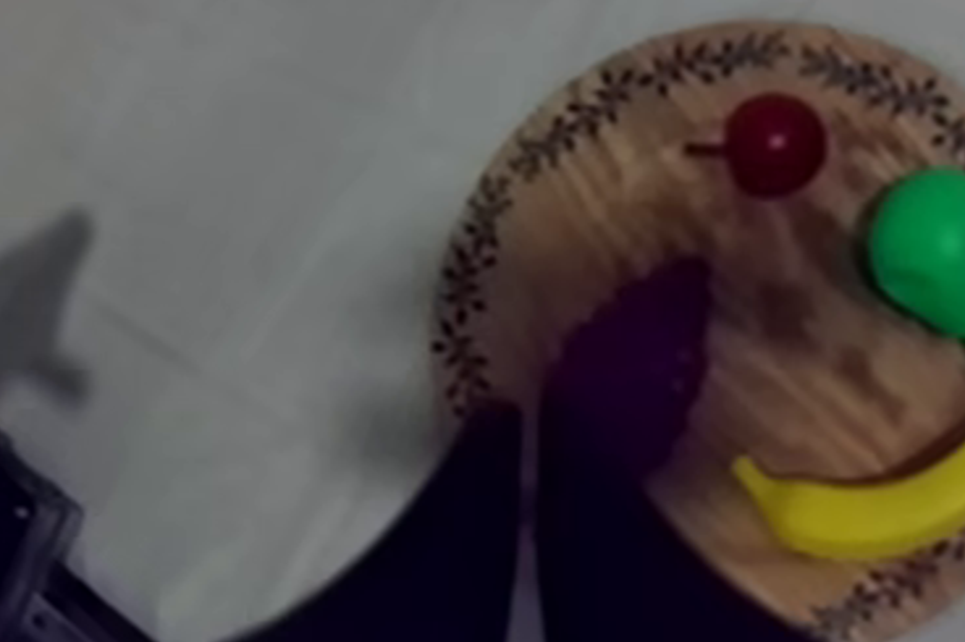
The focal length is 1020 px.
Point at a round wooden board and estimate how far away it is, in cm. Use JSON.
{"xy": [845, 394], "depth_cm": 44.3}
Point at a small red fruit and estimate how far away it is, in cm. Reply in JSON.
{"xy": [772, 134], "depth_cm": 44.4}
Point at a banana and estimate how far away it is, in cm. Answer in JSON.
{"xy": [835, 520], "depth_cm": 39.9}
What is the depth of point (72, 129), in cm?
56.1
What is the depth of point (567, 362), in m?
0.427
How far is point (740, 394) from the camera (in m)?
0.451
